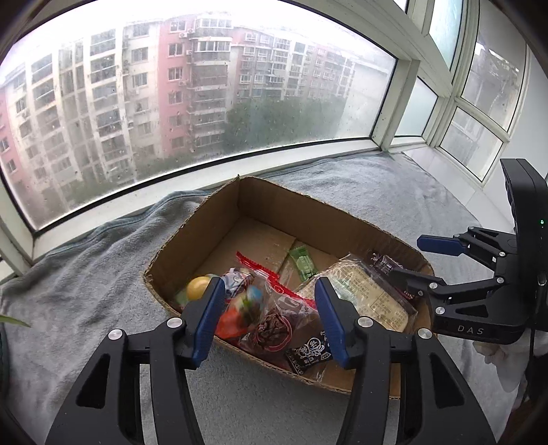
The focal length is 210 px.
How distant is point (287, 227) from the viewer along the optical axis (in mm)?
260

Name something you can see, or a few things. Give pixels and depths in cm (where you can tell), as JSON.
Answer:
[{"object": "small green packet", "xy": [303, 264], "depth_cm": 23.4}, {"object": "grey towel", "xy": [86, 291]}, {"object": "yellow ball candy", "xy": [198, 287]}, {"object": "pale cracker pack", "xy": [370, 294], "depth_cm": 17.3}, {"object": "open cardboard box", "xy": [219, 219], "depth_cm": 23.0}, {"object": "small black packet", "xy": [310, 354], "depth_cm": 14.9}]

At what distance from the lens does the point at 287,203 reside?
24.3 centimetres

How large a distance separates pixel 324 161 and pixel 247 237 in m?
0.263

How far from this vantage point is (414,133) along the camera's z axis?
0.781 meters

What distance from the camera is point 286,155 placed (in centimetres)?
38.3

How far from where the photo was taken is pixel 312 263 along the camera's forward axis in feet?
0.771

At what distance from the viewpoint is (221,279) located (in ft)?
0.358

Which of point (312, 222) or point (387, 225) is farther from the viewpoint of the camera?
point (387, 225)

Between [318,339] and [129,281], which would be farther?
[129,281]

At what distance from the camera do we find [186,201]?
265 mm

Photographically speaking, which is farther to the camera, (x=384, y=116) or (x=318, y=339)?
(x=384, y=116)

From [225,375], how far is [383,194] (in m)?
0.408

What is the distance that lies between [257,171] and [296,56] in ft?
0.699

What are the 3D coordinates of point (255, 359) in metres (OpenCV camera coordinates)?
(-0.009, 0.083, 0.114)

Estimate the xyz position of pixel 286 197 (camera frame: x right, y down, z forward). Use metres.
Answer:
(0.019, -0.035, 0.238)

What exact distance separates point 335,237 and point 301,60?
11.50 inches

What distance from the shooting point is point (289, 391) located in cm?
14.5
